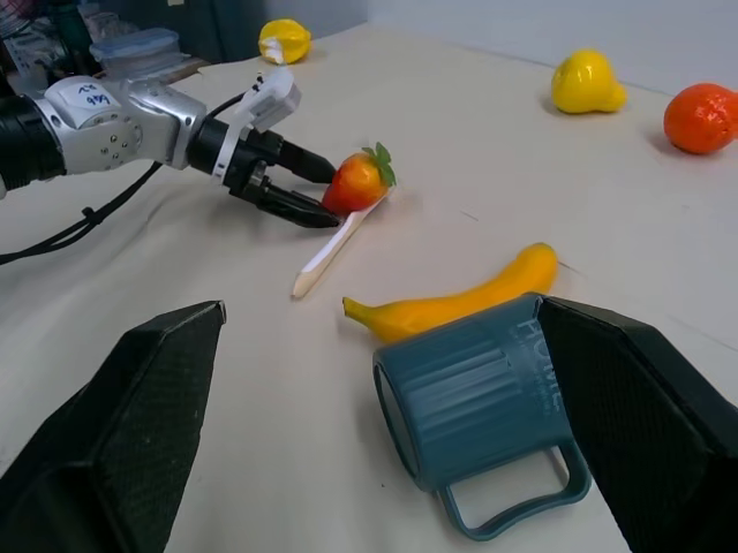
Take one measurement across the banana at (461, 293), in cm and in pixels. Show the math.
True size ≈ 14.1 cm
Edge pixels: (360, 322), (559, 266)
Size in pixels = √((559 − 360)² + (322 − 266)²) = 207 px
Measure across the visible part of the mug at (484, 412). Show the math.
True size ≈ 9.4 cm
Edge pixels: (451, 324), (523, 518)
Size in pixels = √((523 − 451)² + (518 − 324)²) = 207 px
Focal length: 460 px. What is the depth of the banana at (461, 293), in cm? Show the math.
Distance from the camera = focal length × true size / size in pixels = 460 × 14.1 / 207 = 31.3 cm
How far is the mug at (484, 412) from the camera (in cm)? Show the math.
Distance from the camera = focal length × true size / size in pixels = 460 × 9.4 / 207 = 20.9 cm
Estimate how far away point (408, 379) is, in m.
0.203
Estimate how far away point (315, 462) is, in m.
0.246
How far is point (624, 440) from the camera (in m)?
0.070
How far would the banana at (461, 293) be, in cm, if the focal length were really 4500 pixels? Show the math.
Distance from the camera = focal length × true size / size in pixels = 4500 × 14.1 / 207 = 306.5 cm
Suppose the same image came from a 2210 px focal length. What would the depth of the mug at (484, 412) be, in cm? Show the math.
Distance from the camera = focal length × true size / size in pixels = 2210 × 9.4 / 207 = 100.4 cm
